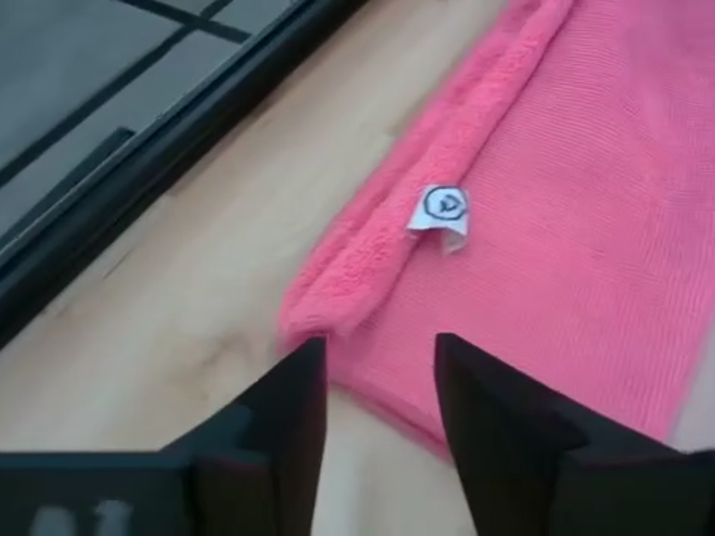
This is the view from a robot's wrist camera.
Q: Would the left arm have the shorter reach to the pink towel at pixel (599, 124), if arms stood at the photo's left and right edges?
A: no
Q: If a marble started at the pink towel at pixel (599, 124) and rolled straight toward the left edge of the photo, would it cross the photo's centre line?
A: yes
